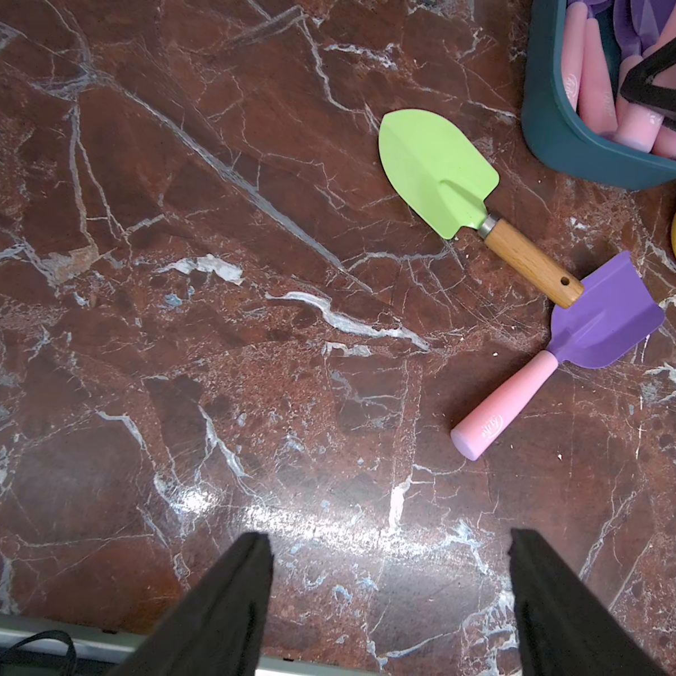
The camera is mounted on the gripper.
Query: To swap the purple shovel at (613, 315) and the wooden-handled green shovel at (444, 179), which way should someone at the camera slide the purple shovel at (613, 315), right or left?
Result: Left.
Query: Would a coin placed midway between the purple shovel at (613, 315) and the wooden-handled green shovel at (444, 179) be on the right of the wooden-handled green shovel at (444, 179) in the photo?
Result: Yes.
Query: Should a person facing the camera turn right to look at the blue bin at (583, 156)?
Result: No.
